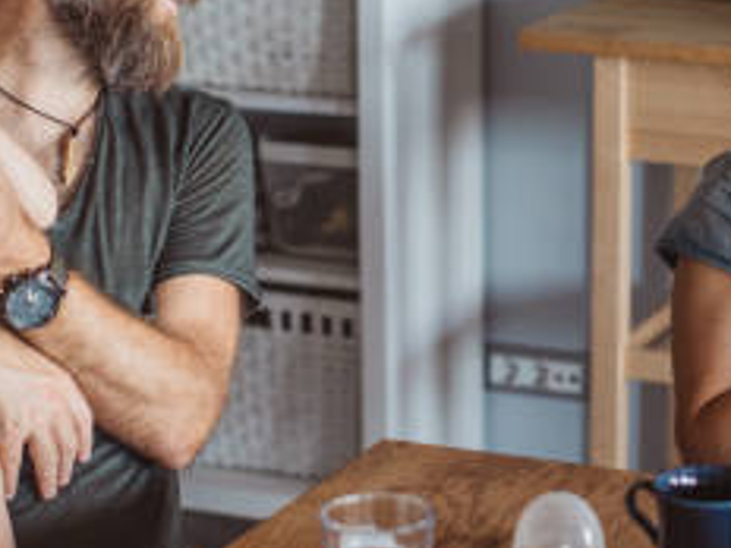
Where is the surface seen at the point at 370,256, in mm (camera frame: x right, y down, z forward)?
(7, -27, 3159)

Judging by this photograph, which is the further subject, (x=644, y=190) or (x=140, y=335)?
(x=644, y=190)

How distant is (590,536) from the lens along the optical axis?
4.86ft

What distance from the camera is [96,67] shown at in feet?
6.24

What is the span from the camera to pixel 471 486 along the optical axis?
164 centimetres

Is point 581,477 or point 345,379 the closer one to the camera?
point 581,477

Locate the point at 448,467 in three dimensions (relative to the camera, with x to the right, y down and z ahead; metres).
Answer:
(0.07, 0.16, 1.68)

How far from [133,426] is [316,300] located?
1450 millimetres

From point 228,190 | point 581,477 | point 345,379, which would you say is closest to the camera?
point 581,477

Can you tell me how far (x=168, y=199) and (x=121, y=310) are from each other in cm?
16

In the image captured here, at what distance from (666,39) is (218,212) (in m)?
1.03

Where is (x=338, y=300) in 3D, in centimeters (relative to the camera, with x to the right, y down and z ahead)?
(-4, 4, 328)

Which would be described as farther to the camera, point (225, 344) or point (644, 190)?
point (644, 190)

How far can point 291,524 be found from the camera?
1572mm

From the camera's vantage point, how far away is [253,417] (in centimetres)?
337

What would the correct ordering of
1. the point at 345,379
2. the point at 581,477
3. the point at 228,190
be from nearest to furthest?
the point at 581,477, the point at 228,190, the point at 345,379

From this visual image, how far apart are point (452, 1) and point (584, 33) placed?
1.58 ft

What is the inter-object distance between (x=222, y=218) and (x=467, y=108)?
4.79 ft

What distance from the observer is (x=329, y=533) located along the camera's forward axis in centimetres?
136

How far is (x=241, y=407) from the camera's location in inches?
133

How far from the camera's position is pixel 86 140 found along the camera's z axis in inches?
76.0

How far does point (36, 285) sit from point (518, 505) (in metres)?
0.45

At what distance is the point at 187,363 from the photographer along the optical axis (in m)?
1.85
